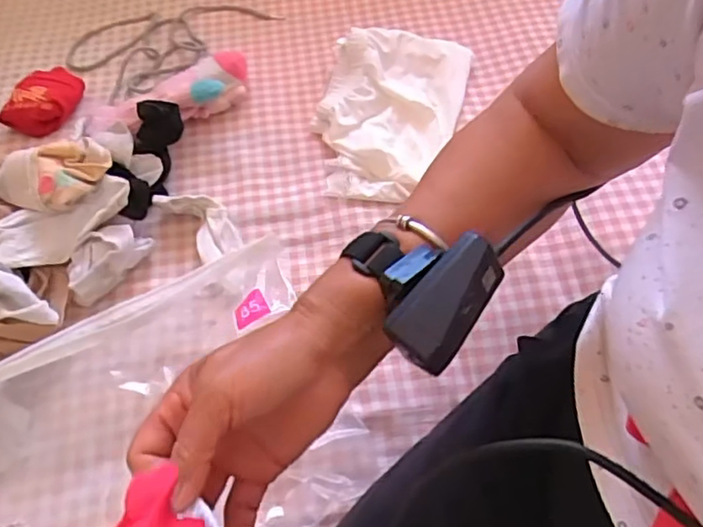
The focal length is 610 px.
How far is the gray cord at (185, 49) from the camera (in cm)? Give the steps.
Edges: (77, 74), (264, 13)
Actual size ≈ 26.0 cm
Apparent size = √((264 - 77)² + (74 - 13)²) = 197 px
Depth = focal length × actual size / apparent size = 610 × 26.0 / 197 = 80.5 cm
